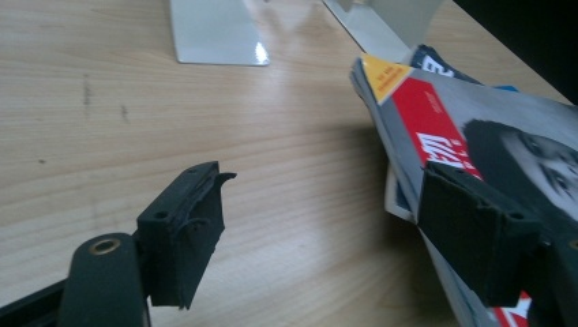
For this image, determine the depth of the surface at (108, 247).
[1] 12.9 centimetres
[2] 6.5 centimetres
[2] 6.5 centimetres
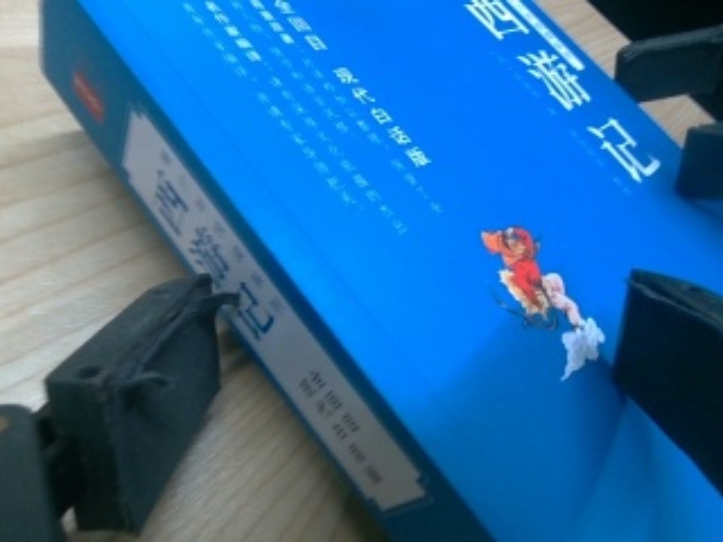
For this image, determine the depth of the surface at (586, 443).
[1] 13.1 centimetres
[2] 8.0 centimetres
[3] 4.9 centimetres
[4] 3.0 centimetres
[2] 8.0 centimetres
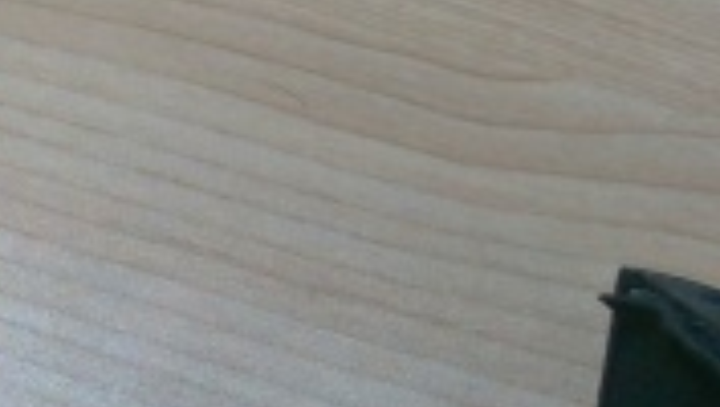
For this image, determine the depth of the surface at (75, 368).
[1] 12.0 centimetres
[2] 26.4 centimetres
[1] 12.0 centimetres
